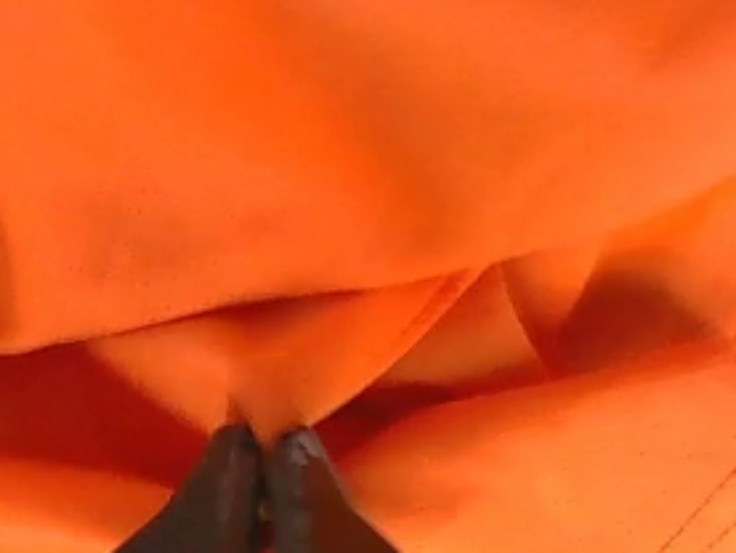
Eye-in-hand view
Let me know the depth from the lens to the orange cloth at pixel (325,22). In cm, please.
Depth: 13.0 cm.

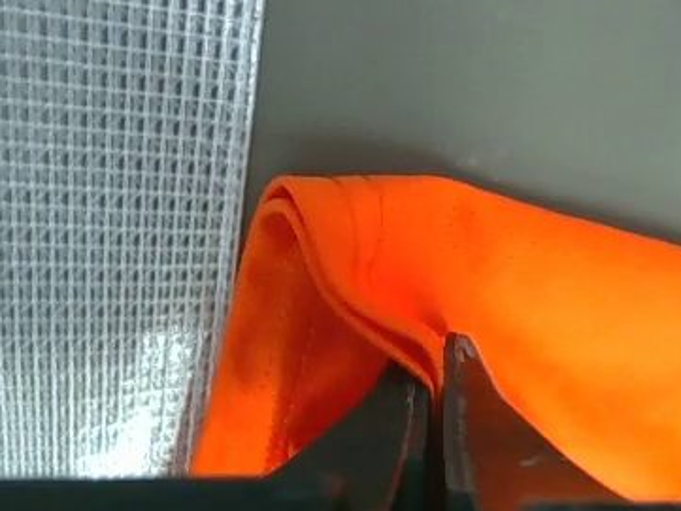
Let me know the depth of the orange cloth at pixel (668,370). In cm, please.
Depth: 17.2 cm.

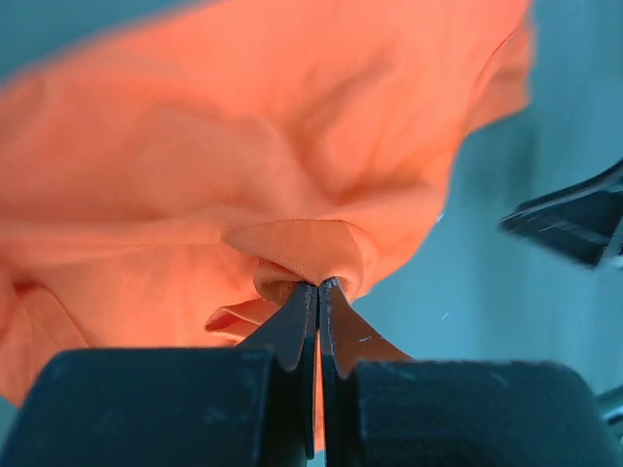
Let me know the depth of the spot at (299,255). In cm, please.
Depth: 14.9 cm.

